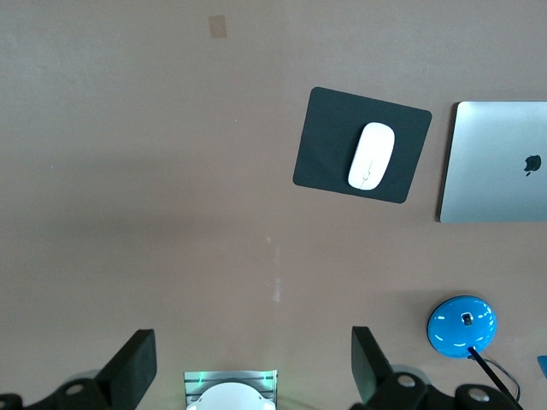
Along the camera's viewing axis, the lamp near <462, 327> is 0.660 metres out.
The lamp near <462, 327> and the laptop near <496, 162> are 0.331 metres apart.
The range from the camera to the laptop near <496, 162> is 0.574 metres.
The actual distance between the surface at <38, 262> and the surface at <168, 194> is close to 0.273 metres.
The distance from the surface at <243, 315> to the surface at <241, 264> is 0.113 metres.
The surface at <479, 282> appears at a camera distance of 0.655 metres.
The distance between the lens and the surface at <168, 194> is 0.564 metres.
